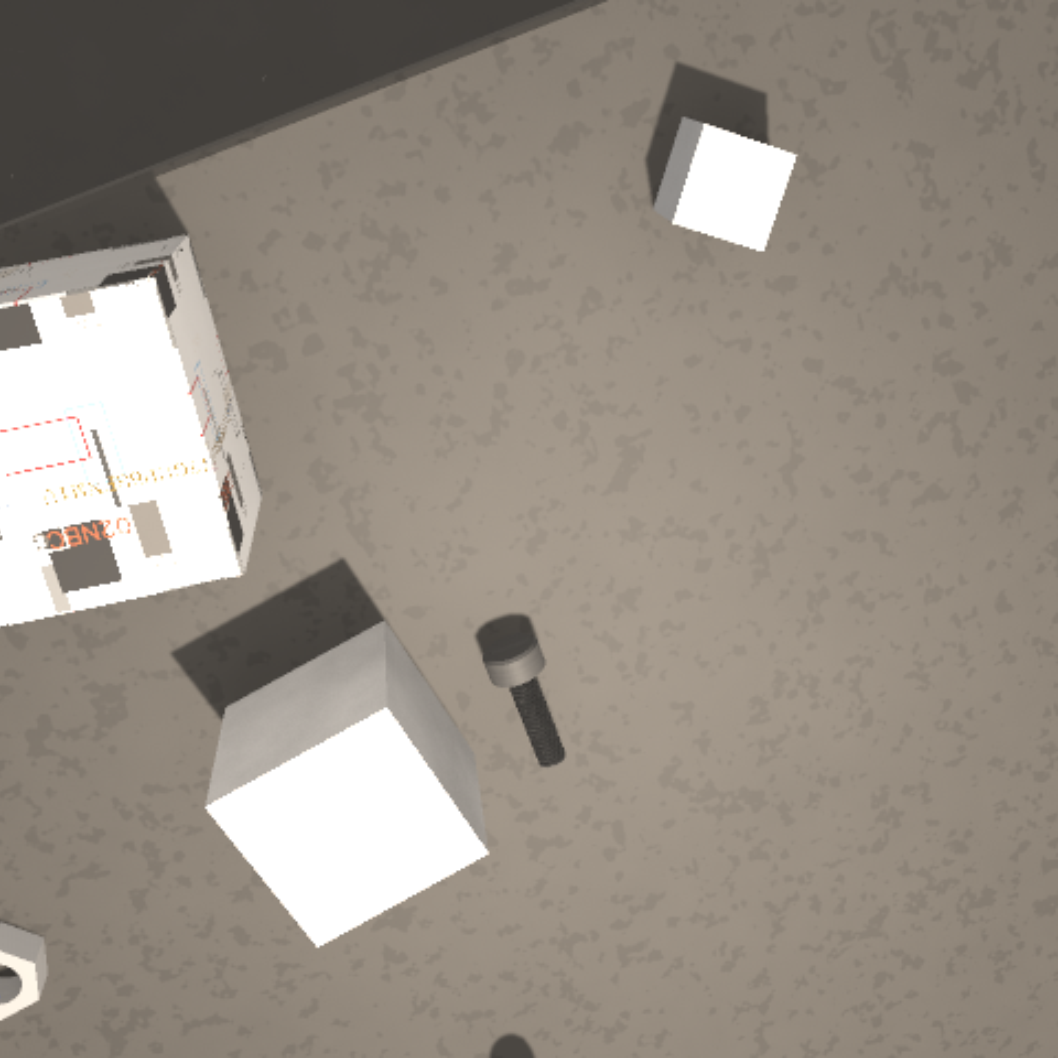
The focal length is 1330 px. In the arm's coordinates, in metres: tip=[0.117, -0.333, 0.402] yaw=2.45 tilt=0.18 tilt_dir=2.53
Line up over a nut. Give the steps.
Nut: at (20, 959)
Where the gripper would land: (442, 262)
Error right in the picture ≈ -0.151 m
Error up in the picture ≈ -0.219 m
Picture right, in the arm's axes = (cos(yaw), sin(yaw)) = (cos(2.45), sin(2.45)) = (-0.770, 0.638)
Picture up, in the arm's axes = (-sin(yaw), cos(yaw)) = (-0.638, -0.770)
Move = error right × picture right + error up × picture up = -0.151 × (-0.770, 0.638) + (-0.219) × (-0.638, -0.770) = (0.256, 0.072) m
Goal = tip + move = (0.117, -0.333) + (0.256, 0.072) = (0.373, -0.261) m
Distance to move = √(0.256² + 0.072²) = 0.266 m
Lined up before the move (within 0.02 m)? 0.266 ≥ 0.02, so no
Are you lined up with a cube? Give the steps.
Cube: at (724, 184)
Where the gripper would land: (442, 262)
Error right in the picture ≈ 0.078 m
Error up in the picture ≈ 0.023 m
Picture right, in the arm's axes = (cos(yaw), sin(yaw)) = (cos(2.45), sin(2.45)) = (-0.770, 0.638)
Picture up, in the arm's axes = (-sin(yaw), cos(yaw)) = (-0.638, -0.770)
Move = error right × picture right + error up × picture up = 0.078 × (-0.770, 0.638) + 0.023 × (-0.638, -0.770) = (-0.075, 0.032) m
Goal = tip + move = (0.117, -0.333) + (-0.075, 0.032) = (0.042, -0.301) m
Distance to move = √((-0.075)² + 0.032²) = 0.082 m
Lined up (within 0.02 m)? 0.082 ≥ 0.02, so no
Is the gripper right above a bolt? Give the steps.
Bolt: at (521, 673)
Where the gripper would land: (442, 262)
Error right in the picture ≈ 0.016 m
Error up in the picture ≈ -0.129 m
Picture right, in the arm's axes = (cos(yaw), sin(yaw)) = (cos(2.45), sin(2.45)) = (-0.770, 0.638)
Picture up, in the arm's axes = (-sin(yaw), cos(yaw)) = (-0.638, -0.770)
Move = error right × picture right + error up × picture up = 0.016 × (-0.770, 0.638) + (-0.129) × (-0.638, -0.770) = (0.070, 0.110) m
Goal = tip + move = (0.117, -0.333) + (0.070, 0.110) = (0.187, -0.223) m
Distance to move = √(0.070² + 0.110²) = 0.130 m
Lined up (within 0.02 m)? 0.130 ≥ 0.02, so no
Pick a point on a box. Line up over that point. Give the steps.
Box: at (34, 437)
Where the gripper would land: (442, 262)
Error right in the picture ≈ -0.105 m
Error up in the picture ≈ -0.027 m
Picture right, in the arm's axes = (cos(yaw), sin(yaw)) = (cos(2.45), sin(2.45)) = (-0.770, 0.638)
Picture up, in the arm's axes = (-sin(yaw), cos(yaw)) = (-0.638, -0.770)
Move = error right × picture right + error up × picture up = -0.105 × (-0.770, 0.638) + (-0.027) × (-0.638, -0.770) = (0.098, -0.046) m
Goal = tip + move = (0.117, -0.333) + (0.098, -0.046) = (0.215, -0.379) m
Distance to move = √(0.098² + (-0.046)²) = 0.108 m
Lined up before the move (within 0.02 m)? 0.108 ≥ 0.02, so no
